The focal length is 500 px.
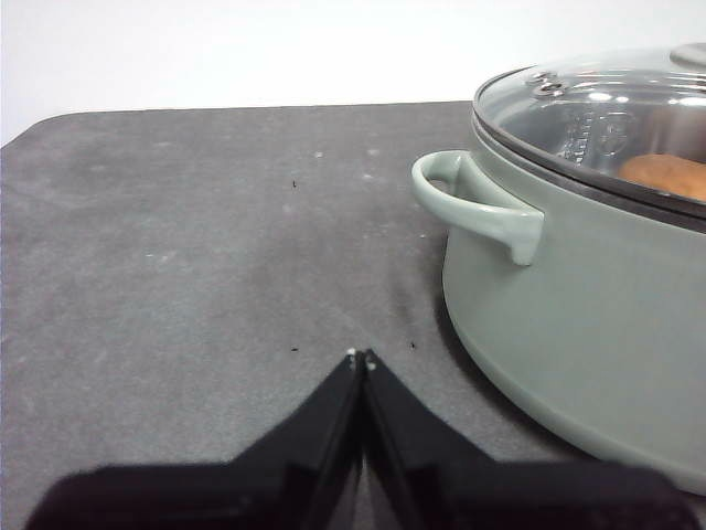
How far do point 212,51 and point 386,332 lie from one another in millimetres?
545

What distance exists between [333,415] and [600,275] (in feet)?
0.439

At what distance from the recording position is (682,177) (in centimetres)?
26.3

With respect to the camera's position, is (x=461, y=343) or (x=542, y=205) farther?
(x=461, y=343)

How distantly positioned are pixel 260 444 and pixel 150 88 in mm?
735

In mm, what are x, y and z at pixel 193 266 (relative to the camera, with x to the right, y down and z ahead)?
(-128, 1, 383)

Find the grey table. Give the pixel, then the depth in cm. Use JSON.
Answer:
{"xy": [200, 244], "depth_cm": 41.0}

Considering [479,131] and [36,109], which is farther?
[36,109]

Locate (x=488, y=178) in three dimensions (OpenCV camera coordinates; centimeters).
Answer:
(5.7, -4.0, 22.8)

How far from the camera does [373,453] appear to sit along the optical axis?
4.04 inches

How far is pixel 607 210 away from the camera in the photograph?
0.580 ft

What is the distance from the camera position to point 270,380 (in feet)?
0.935

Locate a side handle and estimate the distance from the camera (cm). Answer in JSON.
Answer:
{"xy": [477, 205], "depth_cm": 19.8}

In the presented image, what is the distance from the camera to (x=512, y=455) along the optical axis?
24.5 cm

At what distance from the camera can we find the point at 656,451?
198 mm

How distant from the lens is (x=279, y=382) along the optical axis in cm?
28.4

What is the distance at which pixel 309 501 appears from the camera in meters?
0.068

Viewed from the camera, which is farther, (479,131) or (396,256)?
(396,256)

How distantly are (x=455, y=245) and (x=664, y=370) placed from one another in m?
0.120
